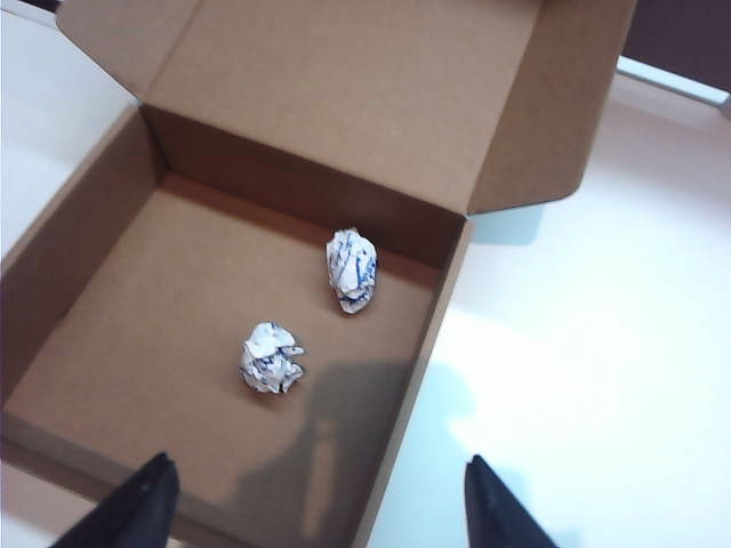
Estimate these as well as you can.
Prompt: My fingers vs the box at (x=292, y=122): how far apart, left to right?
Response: 4.0cm left

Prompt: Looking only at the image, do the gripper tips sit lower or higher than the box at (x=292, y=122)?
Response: lower

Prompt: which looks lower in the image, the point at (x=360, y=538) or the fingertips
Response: the point at (x=360, y=538)

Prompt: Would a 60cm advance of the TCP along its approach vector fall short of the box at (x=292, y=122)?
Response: no

